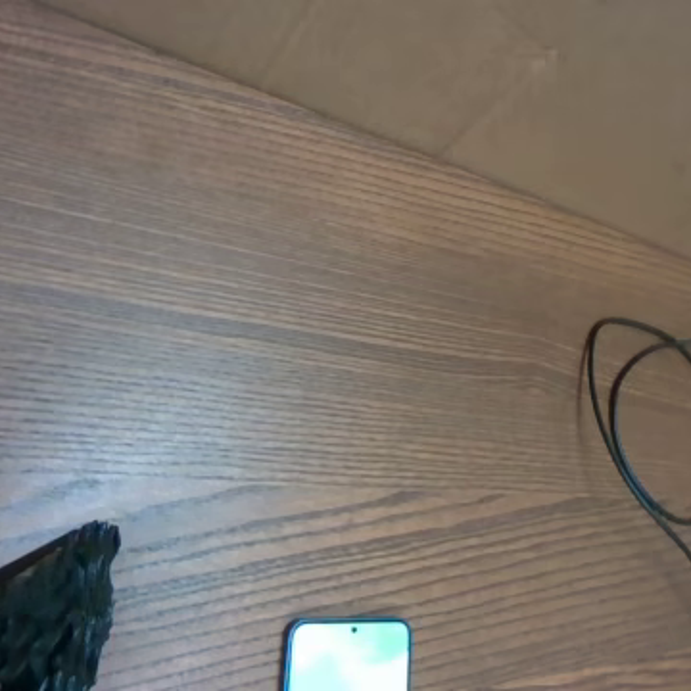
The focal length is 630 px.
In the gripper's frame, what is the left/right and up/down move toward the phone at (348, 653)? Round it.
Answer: 4cm left, 23cm down
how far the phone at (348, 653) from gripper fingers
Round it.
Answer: 28cm
